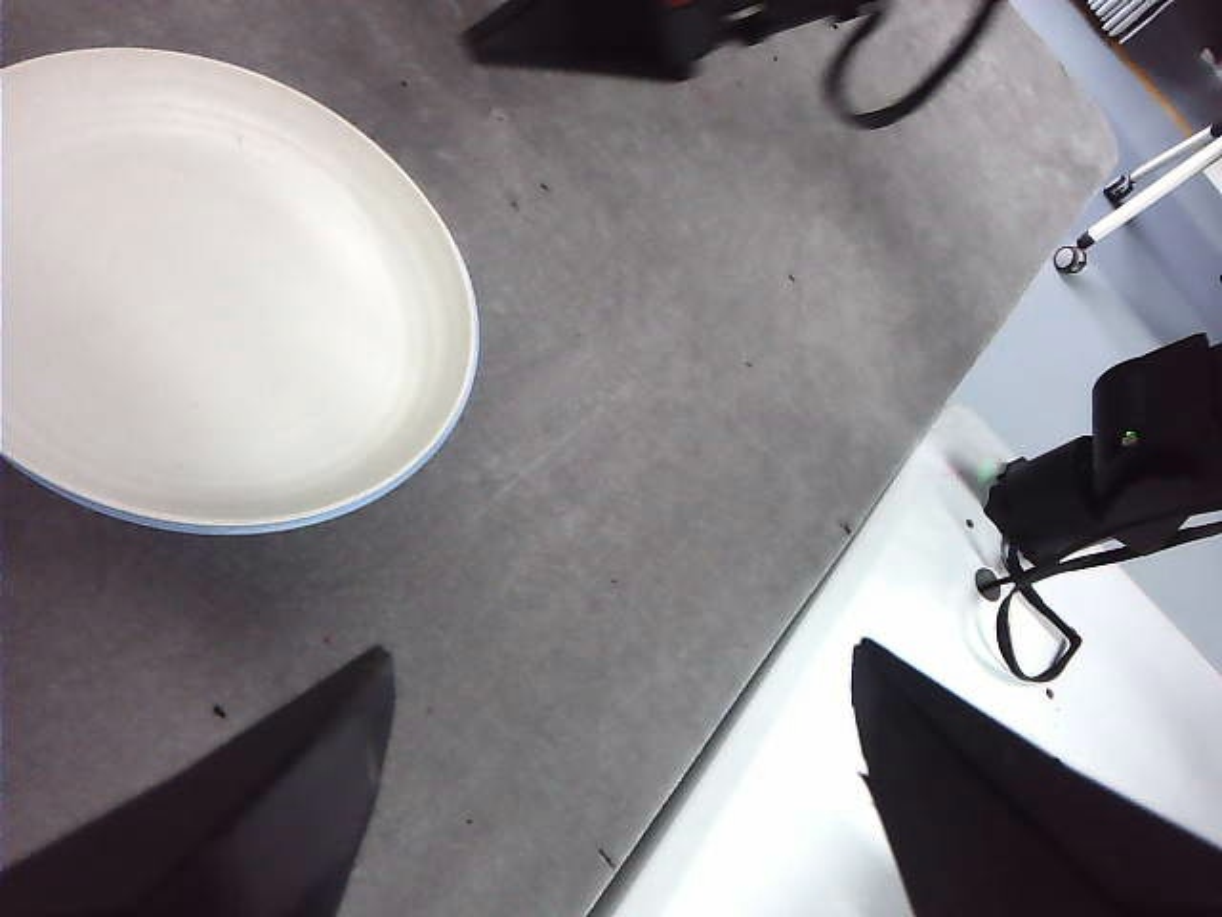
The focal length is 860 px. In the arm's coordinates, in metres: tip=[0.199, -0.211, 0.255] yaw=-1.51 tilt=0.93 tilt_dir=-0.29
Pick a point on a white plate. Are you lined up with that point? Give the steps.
White plate: at (210, 285)
Going straight down, the gripper lands at: (358, 832)
Error right in the image ≈ -0.087 m
Error up in the image ≈ 0.185 m
Image right, in the arm's axes = (cos(yaw), sin(yaw)) = (cos(-1.51), sin(-1.51)) = (0.061, -0.998)
Image up, in the arm's axes = (-sin(yaw), cos(yaw)) = (0.998, 0.061)
Move = error right × image right + error up × image up = -0.087 × (0.061, -0.998) + 0.185 × (0.998, 0.061) = (0.179, 0.098) m
Goal = tip + move = (0.199, -0.211) + (0.179, 0.098) = (0.378, -0.113) m
Distance to move = √(0.179² + 0.098²) = 0.204 m
Lined up (within 0.02 m)? 0.204 ≥ 0.02, so no
